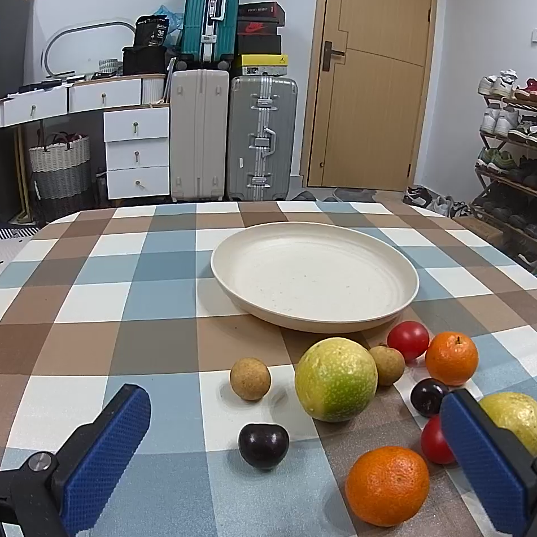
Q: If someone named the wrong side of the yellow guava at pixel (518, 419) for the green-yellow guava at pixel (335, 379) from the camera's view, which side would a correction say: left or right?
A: left
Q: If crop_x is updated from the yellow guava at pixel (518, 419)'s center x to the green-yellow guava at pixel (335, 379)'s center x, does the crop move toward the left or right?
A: left
